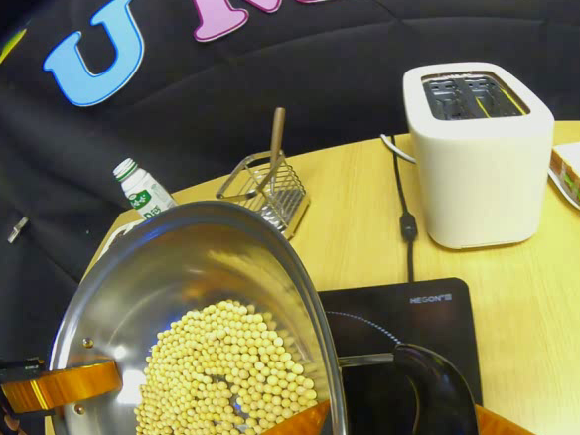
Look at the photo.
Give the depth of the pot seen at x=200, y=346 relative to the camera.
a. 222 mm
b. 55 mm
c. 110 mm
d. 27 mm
a. 222 mm
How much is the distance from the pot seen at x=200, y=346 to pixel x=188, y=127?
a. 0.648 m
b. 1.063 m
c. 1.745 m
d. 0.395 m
a. 0.648 m
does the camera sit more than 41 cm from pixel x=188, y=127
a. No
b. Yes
b. Yes
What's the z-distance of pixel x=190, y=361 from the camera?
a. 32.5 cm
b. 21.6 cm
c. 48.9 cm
b. 21.6 cm
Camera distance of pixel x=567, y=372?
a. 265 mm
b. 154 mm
b. 154 mm
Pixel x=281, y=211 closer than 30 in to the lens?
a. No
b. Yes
b. Yes
